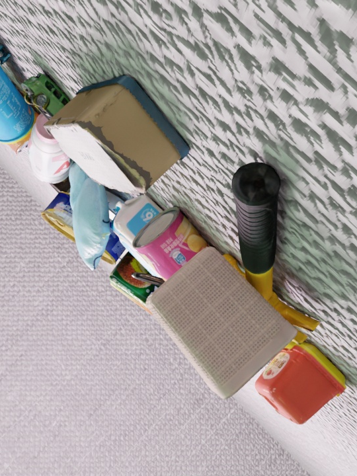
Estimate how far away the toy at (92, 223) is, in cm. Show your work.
Edge pixels: (82, 169), (92, 270)
Actual size ≈ 14.0 cm
Apparent size = √((92 - 82)² + (270 - 169)²) = 101 px
Focal length ≈ 610 px
Depth = focal length · actual size / apparent size = 610 · 14.0 / 101 = 84.6 cm
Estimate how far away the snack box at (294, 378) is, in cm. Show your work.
Edge pixels: (274, 409), (326, 357)
Actual size ≈ 8.8 cm
Apparent size = √((326 - 274)² + (409 - 357)²) = 74 px
Depth = focal length · actual size / apparent size = 610 · 8.8 / 74 = 72.5 cm
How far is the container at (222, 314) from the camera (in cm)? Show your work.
Edge pixels: (174, 274), (262, 368)
Actual size ≈ 12.1 cm
Apparent size = √((262 - 174)² + (368 - 274)²) = 129 px
Depth = focal length · actual size / apparent size = 610 · 12.1 / 129 = 57.2 cm
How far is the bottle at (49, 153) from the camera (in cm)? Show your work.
Edge pixels: (35, 119), (67, 178)
Actual size ≈ 9.4 cm
Apparent size = √((67 - 35)² + (178 - 119)²) = 67 px
Depth = focal length · actual size / apparent size = 610 · 9.4 / 67 = 85.6 cm
